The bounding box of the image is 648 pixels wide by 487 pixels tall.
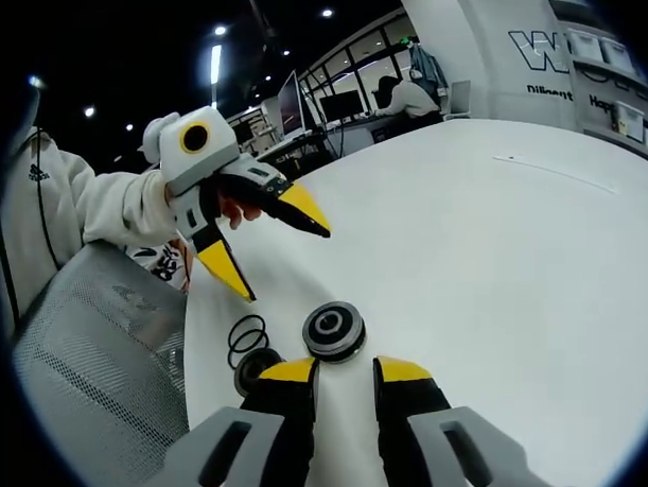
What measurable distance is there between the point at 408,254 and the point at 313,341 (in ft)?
0.390

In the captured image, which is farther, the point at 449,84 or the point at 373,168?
the point at 449,84

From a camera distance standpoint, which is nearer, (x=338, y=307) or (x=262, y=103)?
(x=338, y=307)

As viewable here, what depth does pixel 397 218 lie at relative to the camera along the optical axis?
10.19 inches

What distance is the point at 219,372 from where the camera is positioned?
15.7 centimetres

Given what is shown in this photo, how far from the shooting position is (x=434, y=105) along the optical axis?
1.651m

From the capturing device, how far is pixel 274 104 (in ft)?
14.336

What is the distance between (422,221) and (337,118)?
2.683 metres

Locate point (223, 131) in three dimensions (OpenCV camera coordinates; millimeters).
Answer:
(-92, -101, 170)

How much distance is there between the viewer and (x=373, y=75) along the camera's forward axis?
3.070 metres

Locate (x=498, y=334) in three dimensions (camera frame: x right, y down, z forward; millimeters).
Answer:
(107, 56, 99)

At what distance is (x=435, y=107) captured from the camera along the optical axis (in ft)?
5.444

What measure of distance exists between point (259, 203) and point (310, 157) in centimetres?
262.6

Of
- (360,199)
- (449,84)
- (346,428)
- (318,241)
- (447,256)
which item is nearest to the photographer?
(346,428)

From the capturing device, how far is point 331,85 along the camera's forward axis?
381.0 cm

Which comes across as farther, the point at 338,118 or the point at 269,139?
the point at 269,139

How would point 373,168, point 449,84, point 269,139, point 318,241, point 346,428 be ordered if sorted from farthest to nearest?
point 269,139 → point 449,84 → point 373,168 → point 318,241 → point 346,428

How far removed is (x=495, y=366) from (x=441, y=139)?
24.77 inches

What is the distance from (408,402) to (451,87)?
8.571 feet

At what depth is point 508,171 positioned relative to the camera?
25.8 centimetres

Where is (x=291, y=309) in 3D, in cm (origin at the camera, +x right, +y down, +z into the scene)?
(-3.0, 5.9, 19.6)

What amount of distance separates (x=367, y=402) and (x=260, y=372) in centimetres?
7.0

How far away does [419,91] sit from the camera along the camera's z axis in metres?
1.592
